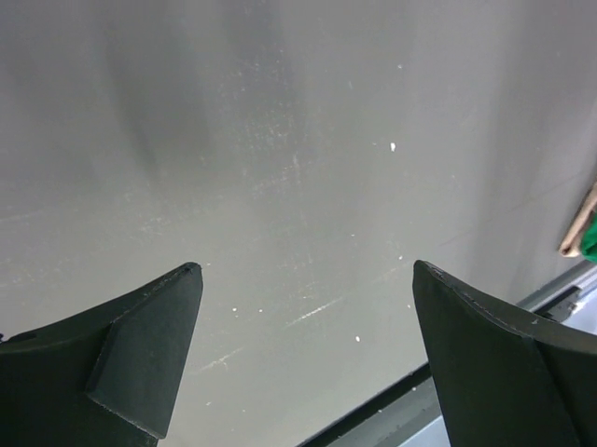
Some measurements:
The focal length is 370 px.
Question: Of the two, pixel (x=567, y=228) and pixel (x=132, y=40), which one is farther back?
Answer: pixel (x=567, y=228)

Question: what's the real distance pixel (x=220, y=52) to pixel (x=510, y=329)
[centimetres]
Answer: around 16.2 centimetres

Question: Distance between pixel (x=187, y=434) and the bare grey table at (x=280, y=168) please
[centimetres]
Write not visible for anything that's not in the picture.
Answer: around 23.1 centimetres

